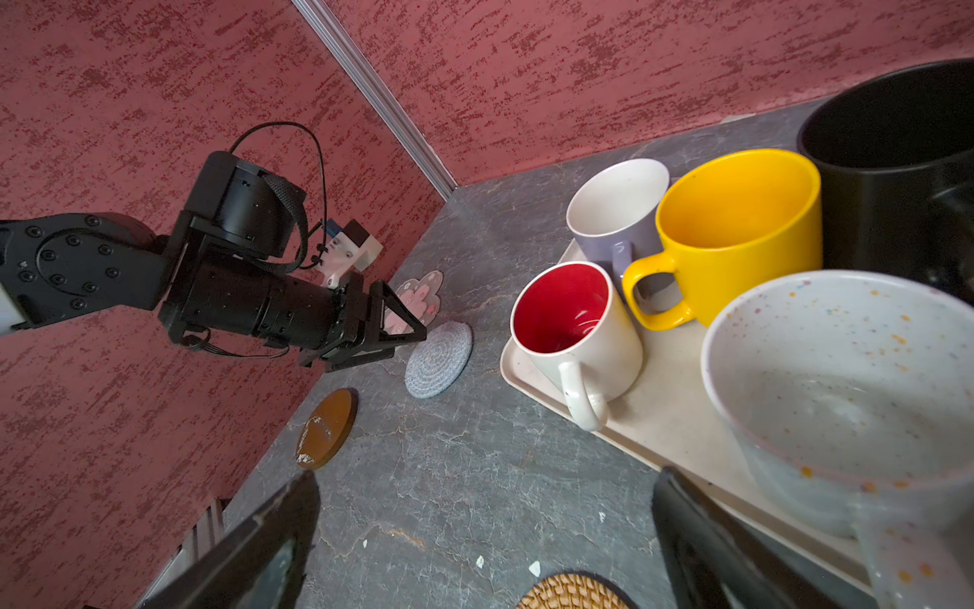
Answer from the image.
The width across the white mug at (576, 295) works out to 3 in.
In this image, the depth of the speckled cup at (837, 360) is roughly 7 in.
